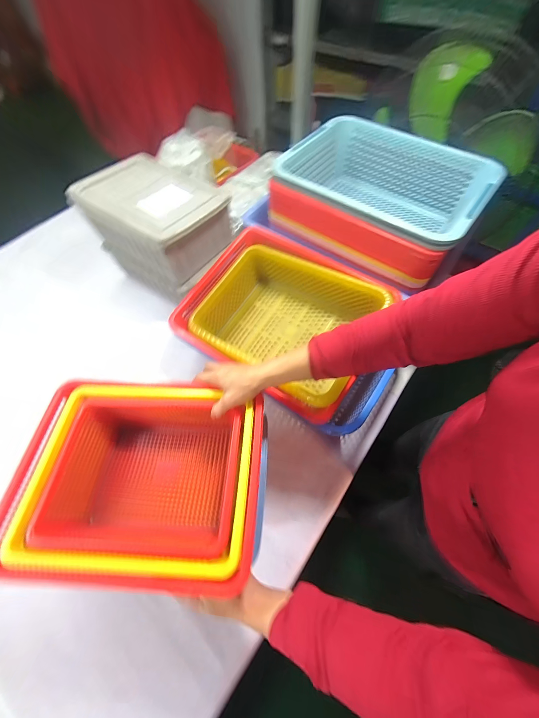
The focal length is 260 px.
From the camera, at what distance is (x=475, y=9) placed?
1.465 m

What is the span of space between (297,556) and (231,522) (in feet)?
0.614

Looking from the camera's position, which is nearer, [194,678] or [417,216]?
[194,678]

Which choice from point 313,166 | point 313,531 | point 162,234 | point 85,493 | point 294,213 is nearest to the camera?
point 85,493

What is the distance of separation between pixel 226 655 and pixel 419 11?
273.1 cm

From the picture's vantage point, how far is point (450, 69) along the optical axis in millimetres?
563

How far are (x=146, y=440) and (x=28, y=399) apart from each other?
546mm

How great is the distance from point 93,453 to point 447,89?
1.017 metres

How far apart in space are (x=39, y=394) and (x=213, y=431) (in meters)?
0.638

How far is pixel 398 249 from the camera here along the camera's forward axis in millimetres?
474

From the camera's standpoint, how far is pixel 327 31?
1763 millimetres

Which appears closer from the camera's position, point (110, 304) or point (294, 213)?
point (294, 213)

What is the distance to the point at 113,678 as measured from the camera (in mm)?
374

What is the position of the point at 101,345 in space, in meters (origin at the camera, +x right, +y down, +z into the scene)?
(-0.515, -0.035, 0.816)

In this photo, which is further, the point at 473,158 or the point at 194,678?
the point at 473,158

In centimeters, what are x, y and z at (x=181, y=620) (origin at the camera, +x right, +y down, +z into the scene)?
(-14.3, 43.0, 40.3)

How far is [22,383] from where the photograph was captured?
78.2 cm

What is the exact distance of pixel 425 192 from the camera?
0.630 meters

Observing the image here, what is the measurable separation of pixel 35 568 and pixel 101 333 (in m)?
0.659

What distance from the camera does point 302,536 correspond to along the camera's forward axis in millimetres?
458

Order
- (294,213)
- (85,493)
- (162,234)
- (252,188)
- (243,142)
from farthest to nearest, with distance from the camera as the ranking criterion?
(243,142), (252,188), (294,213), (162,234), (85,493)

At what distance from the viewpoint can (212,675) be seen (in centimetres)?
37.8

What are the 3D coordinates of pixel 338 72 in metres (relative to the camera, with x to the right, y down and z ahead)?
(0.512, -2.083, 1.999)
